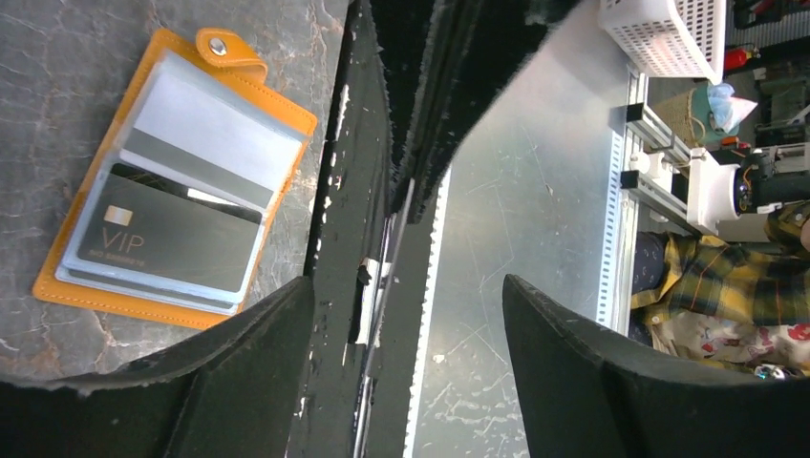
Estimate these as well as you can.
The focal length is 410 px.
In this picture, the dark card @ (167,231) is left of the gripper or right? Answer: The side of the gripper that the dark card @ (167,231) is on is the left.
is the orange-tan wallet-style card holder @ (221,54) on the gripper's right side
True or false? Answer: False.
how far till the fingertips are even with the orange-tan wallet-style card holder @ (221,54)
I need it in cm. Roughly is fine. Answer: In the pointing direction, the distance still to close between the jaws and the orange-tan wallet-style card holder @ (221,54) is 15cm.
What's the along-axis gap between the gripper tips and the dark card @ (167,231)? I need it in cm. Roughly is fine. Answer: The approach-axis offset between the TCP and the dark card @ (167,231) is 7cm.
